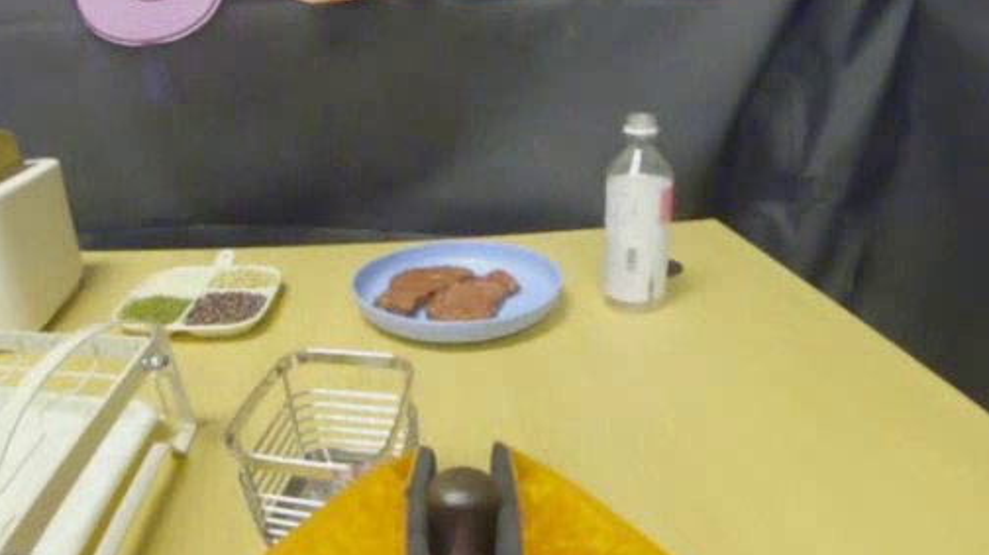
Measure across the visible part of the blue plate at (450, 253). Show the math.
Actual size ≈ 20.9 cm
Edges: (354, 293), (558, 293)
Size in the image = 558 − 354 = 204 px
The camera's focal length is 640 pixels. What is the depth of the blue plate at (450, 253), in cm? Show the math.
Depth = focal length × actual size / size in the image = 640 × 20.9 / 204 = 65.6 cm
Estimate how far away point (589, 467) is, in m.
0.39
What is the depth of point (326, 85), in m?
0.88
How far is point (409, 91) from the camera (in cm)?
88.7
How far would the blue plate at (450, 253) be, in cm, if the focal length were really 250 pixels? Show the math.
Depth = focal length × actual size / size in the image = 250 × 20.9 / 204 = 25.6 cm
